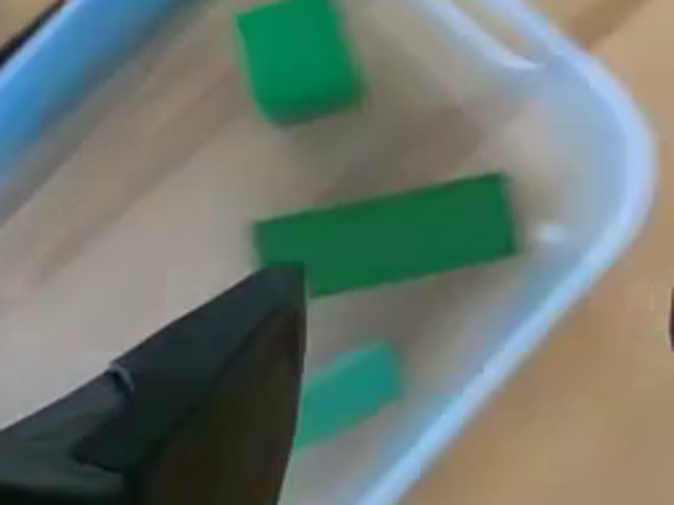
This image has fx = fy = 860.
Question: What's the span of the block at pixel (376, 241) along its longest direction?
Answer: Approximately 7.4 cm.

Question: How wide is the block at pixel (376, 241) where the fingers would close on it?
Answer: Approximately 2.5 cm.

